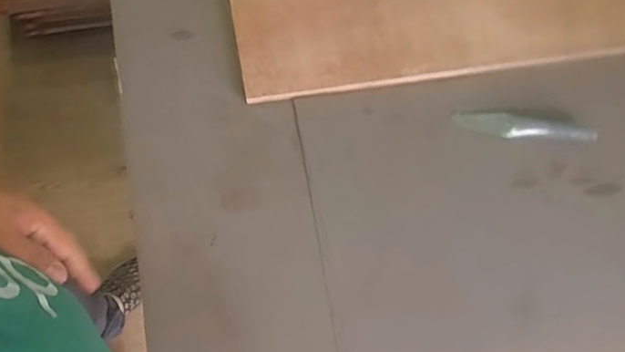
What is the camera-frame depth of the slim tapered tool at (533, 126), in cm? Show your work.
Edges: (455, 124), (592, 129)
Physical size across the view: about 20.3 cm
Apparent size = sqrt((592 - 455)^2 + (129 - 124)^2) = 137 px
Focal length: about 520 px
Distance from the camera = focal length * physical size / apparent size = 520 * 20.3 / 137 = 77.1 cm
